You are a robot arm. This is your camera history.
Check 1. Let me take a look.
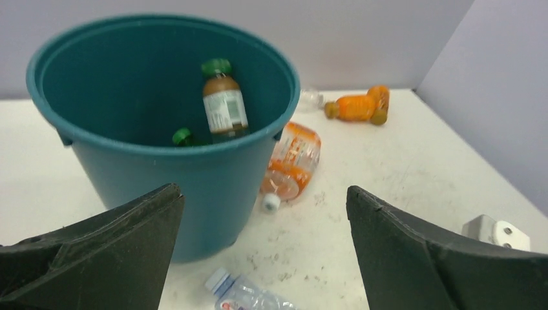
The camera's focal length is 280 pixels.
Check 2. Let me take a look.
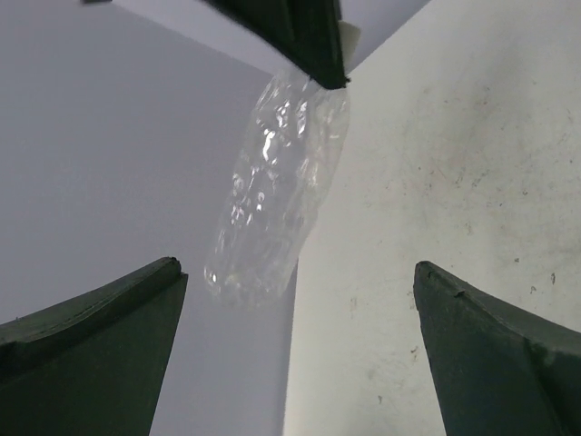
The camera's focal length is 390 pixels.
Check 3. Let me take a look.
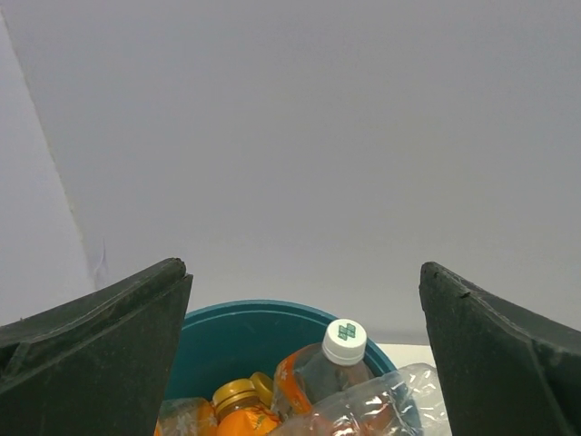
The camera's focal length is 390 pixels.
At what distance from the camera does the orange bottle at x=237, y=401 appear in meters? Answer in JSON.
{"estimate_m": 0.340}
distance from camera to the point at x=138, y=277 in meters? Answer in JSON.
{"estimate_m": 0.120}
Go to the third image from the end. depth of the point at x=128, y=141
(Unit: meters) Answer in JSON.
{"estimate_m": 0.411}
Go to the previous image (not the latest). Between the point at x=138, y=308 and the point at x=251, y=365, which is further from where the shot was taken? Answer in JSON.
{"estimate": "point at x=251, y=365"}
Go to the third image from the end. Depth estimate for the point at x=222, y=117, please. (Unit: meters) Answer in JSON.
{"estimate_m": 0.354}
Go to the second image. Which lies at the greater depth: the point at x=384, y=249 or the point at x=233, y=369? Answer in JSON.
{"estimate": "point at x=233, y=369"}
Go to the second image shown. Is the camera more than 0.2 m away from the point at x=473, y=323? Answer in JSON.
{"estimate": false}
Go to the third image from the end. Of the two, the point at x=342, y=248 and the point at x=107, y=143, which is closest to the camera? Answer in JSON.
{"estimate": "point at x=107, y=143"}
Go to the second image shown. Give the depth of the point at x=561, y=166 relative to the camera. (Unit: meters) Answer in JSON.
{"estimate_m": 0.403}
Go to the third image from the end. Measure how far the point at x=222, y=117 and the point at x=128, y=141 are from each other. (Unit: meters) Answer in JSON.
{"estimate_m": 0.162}
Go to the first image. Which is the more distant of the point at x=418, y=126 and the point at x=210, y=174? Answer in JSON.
{"estimate": "point at x=418, y=126"}
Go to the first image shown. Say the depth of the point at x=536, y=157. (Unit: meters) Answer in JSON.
{"estimate_m": 0.677}
